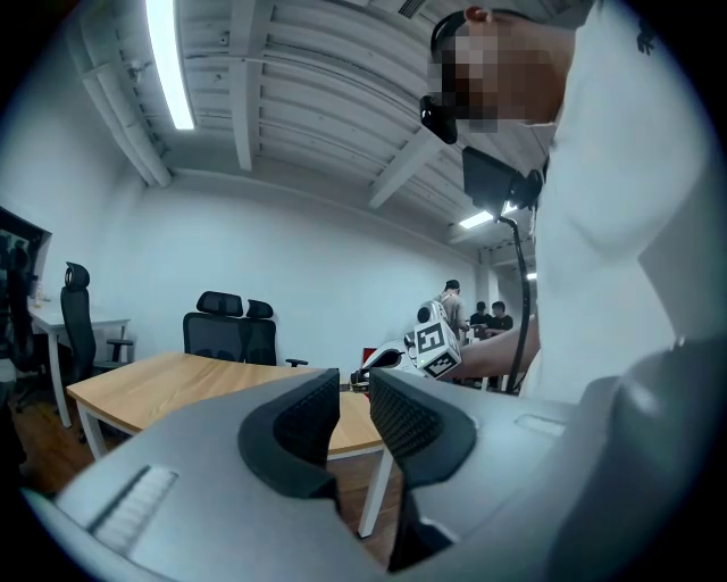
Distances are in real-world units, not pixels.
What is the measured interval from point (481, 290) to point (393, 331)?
1.93 m

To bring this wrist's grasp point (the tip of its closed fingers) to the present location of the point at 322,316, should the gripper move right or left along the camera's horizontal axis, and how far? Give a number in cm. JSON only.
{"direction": "left", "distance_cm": 40.0}

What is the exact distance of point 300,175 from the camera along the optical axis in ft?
4.80

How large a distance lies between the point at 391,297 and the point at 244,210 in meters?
1.72

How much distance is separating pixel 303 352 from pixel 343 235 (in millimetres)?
1211

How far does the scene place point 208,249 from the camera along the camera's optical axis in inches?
45.58

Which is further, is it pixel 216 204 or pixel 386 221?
pixel 386 221

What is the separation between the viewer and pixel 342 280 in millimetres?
1683

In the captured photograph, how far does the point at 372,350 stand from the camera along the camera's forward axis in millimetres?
1729

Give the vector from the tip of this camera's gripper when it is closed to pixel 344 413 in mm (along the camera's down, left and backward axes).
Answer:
(358, 71, -391)

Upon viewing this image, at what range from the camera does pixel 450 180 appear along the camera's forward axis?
149.3cm

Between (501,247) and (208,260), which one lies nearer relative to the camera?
(208,260)

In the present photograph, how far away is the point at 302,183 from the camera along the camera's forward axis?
1.47 metres

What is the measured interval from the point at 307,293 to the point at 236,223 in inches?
35.95

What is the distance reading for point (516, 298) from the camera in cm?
306.2

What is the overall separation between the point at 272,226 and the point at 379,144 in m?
1.21

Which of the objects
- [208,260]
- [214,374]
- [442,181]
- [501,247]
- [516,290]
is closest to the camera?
[214,374]

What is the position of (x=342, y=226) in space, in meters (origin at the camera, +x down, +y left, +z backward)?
(-0.654, 0.217, -1.698)

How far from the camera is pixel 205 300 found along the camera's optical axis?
843 millimetres

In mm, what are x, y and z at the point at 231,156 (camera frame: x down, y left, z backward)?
(-1294, 1275, -1154)

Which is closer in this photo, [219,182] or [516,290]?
[219,182]

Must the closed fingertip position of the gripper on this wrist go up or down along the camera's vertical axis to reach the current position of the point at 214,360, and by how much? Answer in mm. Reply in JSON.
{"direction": "down", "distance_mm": 340}

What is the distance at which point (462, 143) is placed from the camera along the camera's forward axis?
1.03 metres

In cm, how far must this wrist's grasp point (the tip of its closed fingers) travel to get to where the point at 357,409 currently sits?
55.5

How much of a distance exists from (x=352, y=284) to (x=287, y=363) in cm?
97.6

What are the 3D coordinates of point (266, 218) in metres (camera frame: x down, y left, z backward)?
(-0.655, 0.888, -1.385)

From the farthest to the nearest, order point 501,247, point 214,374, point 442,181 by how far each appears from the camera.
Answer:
1. point 501,247
2. point 442,181
3. point 214,374
